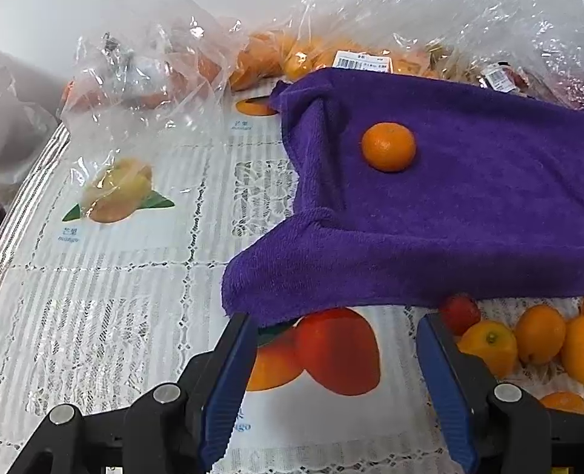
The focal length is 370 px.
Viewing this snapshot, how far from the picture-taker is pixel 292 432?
6.15 inches

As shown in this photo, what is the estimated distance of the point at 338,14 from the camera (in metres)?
0.35

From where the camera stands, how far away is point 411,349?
18.4cm

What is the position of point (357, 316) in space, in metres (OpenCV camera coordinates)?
(0.035, 0.044, 0.198)

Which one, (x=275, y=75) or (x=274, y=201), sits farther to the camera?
(x=275, y=75)

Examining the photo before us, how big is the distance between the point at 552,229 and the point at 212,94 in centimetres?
30.7

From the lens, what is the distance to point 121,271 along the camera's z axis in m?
0.22

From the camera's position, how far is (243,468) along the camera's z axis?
145 millimetres

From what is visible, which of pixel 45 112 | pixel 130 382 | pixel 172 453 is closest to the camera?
pixel 172 453

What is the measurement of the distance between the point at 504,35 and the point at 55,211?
0.49 meters

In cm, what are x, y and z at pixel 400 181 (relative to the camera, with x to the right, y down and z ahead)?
(7.9, -4.0, 26.3)

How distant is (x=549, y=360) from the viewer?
0.16 metres

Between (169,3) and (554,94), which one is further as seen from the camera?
(554,94)

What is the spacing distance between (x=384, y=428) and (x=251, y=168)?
0.20m

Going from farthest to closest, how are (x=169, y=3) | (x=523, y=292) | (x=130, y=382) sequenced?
(x=169, y=3) → (x=523, y=292) → (x=130, y=382)

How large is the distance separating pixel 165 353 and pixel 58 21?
482 mm

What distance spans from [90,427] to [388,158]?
24.2cm

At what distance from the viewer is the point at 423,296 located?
19.6 centimetres

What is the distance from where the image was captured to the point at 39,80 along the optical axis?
0.43m

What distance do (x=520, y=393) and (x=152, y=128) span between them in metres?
0.31

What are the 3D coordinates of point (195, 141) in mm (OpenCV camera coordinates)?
(-83, -79, 302)

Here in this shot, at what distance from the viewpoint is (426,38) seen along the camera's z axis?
1.179ft

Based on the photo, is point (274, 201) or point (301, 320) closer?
point (301, 320)
